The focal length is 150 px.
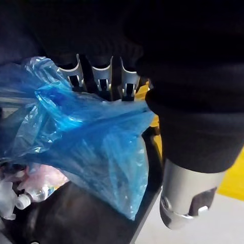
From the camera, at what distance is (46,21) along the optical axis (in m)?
0.068

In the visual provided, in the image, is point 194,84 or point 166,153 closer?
point 194,84

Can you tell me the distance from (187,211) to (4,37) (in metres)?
0.238

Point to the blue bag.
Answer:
(91, 138)

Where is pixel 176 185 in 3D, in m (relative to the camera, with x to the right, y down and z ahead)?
(0.032, 0.037, 0.087)

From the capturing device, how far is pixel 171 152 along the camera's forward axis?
79mm

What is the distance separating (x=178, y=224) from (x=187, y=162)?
5.8cm

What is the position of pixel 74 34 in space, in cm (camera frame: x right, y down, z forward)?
(-2.0, -3.8, 7.0)

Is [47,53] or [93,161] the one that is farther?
[93,161]

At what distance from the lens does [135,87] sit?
0.521 feet

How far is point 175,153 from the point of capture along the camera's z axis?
0.252 ft

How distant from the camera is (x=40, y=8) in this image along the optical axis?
64mm

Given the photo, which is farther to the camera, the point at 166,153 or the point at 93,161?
the point at 93,161

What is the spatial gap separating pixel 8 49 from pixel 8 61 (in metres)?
0.016

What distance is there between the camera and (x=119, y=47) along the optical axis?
0.225 ft

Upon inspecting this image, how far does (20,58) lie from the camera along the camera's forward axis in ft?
0.639

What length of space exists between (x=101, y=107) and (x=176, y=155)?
0.300ft

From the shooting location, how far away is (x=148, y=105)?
0.071 meters
